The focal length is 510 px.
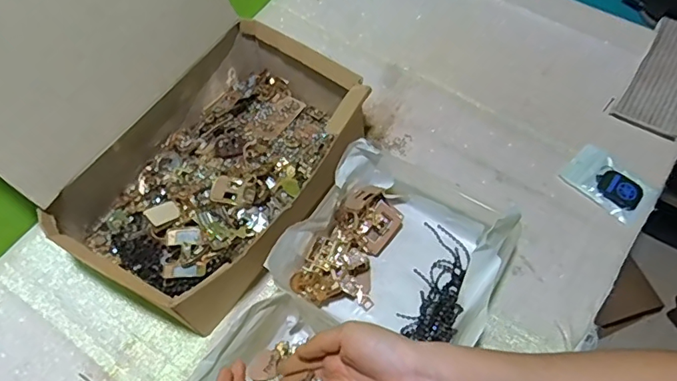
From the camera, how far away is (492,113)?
0.690 meters

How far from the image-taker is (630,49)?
0.694 metres

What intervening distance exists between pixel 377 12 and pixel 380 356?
1.812ft

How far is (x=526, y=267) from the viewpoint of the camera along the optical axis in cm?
57.7

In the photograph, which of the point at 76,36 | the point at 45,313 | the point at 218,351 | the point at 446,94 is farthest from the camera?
the point at 446,94

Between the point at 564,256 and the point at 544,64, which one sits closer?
the point at 564,256

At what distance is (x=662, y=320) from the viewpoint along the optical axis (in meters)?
1.157

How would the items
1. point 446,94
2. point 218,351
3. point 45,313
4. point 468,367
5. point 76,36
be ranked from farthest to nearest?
point 446,94, point 45,313, point 76,36, point 218,351, point 468,367

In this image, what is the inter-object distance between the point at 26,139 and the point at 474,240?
475 mm

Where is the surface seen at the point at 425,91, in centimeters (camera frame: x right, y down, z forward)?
(11.9, -13.5, 70.1)

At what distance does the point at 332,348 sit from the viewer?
39.4 cm

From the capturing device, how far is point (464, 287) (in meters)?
0.528

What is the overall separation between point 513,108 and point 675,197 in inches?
25.97

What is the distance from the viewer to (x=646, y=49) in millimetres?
684

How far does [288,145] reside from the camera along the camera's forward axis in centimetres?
65.3

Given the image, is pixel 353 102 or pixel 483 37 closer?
pixel 353 102

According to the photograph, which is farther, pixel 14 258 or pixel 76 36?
pixel 14 258

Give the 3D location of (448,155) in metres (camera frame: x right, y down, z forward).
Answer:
(0.139, -0.044, 0.649)

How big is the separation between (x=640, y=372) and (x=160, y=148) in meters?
0.546

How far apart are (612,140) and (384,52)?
32.7 cm

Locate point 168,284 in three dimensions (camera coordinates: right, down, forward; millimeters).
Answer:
(-175, 97, 527)

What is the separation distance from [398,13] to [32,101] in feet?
1.653

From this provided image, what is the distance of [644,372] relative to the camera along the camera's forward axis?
1.125 ft
